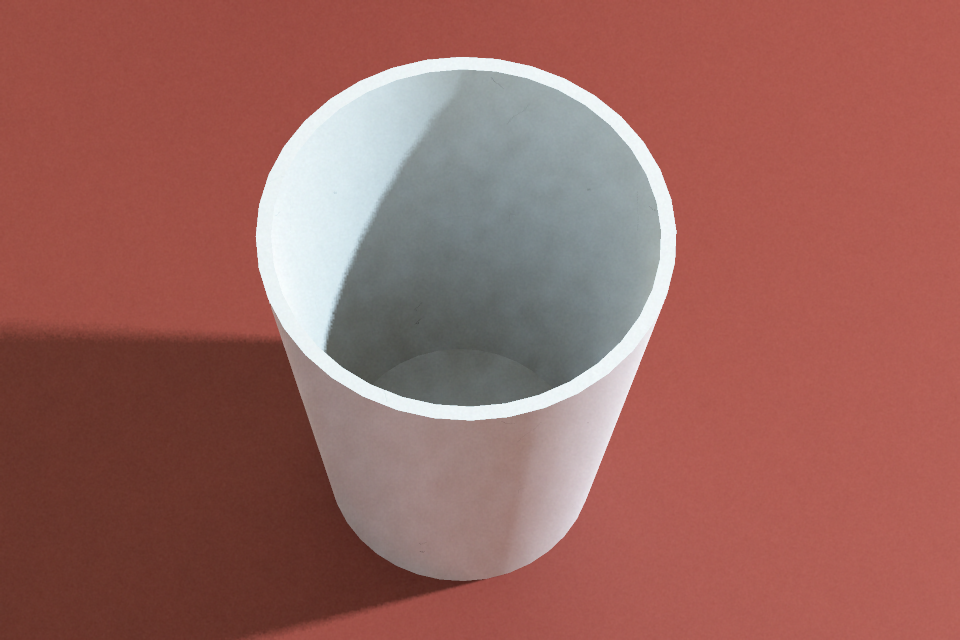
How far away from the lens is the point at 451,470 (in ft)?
2.421

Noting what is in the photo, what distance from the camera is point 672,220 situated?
733 millimetres

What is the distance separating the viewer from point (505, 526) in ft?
2.537

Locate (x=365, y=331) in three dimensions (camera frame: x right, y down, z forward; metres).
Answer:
(-0.025, 0.002, 0.805)

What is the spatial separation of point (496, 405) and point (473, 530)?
66mm

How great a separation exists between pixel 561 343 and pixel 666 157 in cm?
6.9

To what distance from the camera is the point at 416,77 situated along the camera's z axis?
74.9 centimetres

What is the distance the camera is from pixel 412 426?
0.718m

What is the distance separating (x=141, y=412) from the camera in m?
0.822

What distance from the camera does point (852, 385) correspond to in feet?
2.716

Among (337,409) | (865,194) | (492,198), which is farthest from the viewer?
(865,194)

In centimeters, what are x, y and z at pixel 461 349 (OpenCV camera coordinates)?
(-0.4, 0.7, 82.6)

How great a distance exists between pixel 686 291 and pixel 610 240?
3.00 inches

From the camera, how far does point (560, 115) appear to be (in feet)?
2.469

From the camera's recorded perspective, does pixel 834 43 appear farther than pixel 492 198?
Yes

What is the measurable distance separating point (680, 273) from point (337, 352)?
0.089m

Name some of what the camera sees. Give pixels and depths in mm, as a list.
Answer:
- cup [464,300]: 811 mm

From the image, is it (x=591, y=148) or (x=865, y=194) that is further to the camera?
(x=865, y=194)
